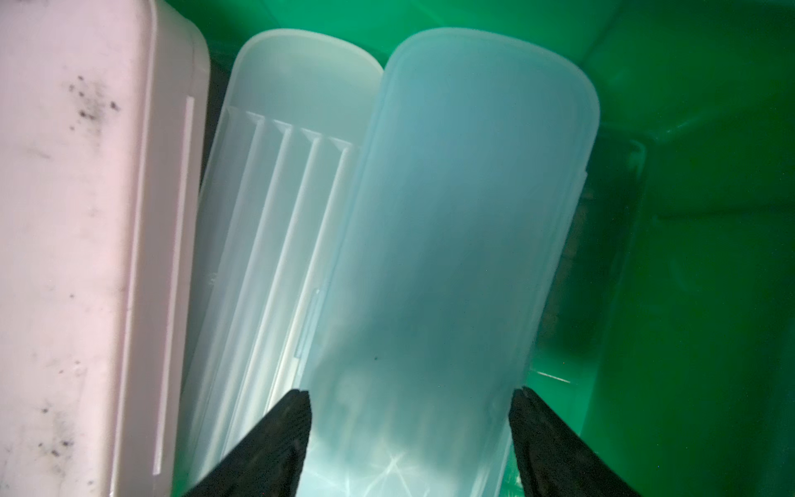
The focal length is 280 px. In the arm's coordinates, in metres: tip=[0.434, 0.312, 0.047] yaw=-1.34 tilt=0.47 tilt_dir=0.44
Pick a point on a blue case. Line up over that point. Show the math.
Blue case: at (451, 215)
Spot straight below the gripper: (402, 399)
Error right in the picture: about 0.016 m
Error up in the picture: about 0.061 m
Picture right, in the arm's axes = (cos(yaw), sin(yaw)) = (cos(-1.34), sin(-1.34)) = (0.229, -0.973)
Picture up, in the arm's axes = (-sin(yaw), cos(yaw)) = (0.973, 0.229)
Move = error right * picture right + error up * picture up = 0.016 * (0.229, -0.973) + 0.061 * (0.973, 0.229) = (0.063, -0.002) m
New position = tip + move = (0.434, 0.312) + (0.063, -0.002) = (0.497, 0.310) m
Length of the move = sqrt(0.063^2 + (-0.002)^2) = 0.063 m
Lined up before moving (within 0.02 m)? 0.063 >= 0.02, so no
